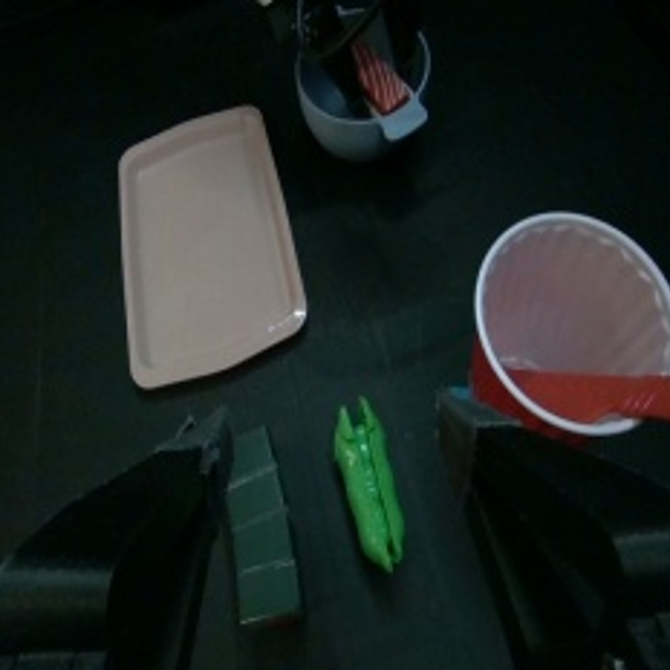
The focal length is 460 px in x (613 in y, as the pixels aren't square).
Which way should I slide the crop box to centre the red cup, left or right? right
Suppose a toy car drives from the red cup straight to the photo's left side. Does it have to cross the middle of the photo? yes
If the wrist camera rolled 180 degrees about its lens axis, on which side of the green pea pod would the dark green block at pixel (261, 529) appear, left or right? right
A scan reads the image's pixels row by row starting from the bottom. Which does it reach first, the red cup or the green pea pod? the green pea pod
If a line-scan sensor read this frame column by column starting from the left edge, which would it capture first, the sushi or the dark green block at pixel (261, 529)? the dark green block
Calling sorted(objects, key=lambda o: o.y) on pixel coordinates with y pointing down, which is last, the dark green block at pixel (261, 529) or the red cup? the dark green block
